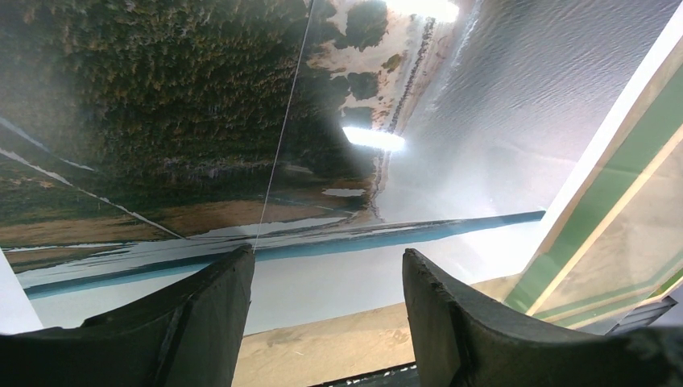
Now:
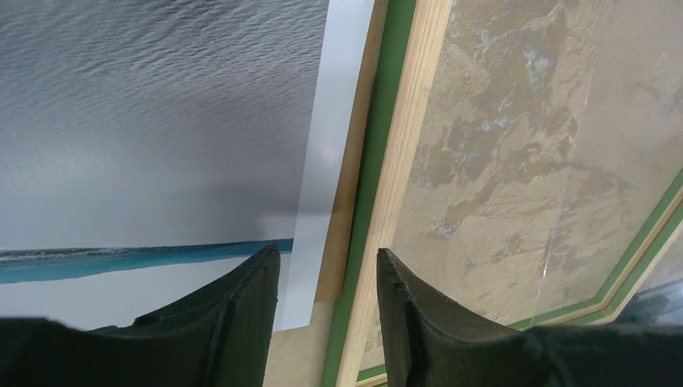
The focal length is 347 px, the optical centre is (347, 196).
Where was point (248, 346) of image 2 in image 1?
on the gripper
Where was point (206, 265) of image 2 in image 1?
[332, 256]
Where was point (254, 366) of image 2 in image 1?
on the gripper
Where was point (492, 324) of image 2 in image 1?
on the gripper
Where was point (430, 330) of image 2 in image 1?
on the gripper
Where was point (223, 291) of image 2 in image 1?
on the gripper
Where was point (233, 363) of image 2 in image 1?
on the gripper
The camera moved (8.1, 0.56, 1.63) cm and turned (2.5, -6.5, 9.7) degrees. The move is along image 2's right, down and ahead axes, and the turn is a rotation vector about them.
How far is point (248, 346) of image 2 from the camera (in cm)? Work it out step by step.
In image 1: it moves with the camera, so can't triangulate
Depth by eye ≈ 9.6 cm
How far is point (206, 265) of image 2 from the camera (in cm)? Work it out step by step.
In image 1: (332, 256)
Lens distortion: small
With the camera's turn undone = (332, 256) rotated by (-2.5, 6.5, -9.7) degrees = (383, 270)
Parallax in x = 383 - 206 = 177 px
Pixels from centre = 383 - 347 = 36 px
Depth = (focal length · move right - pixels from centre · move ahead) / parallax = (347 · 8.1 - 36 · 1.63) / 177 = (2810.7 - 58.68) / 177 = 2752.02 / 177 = 15.5 cm
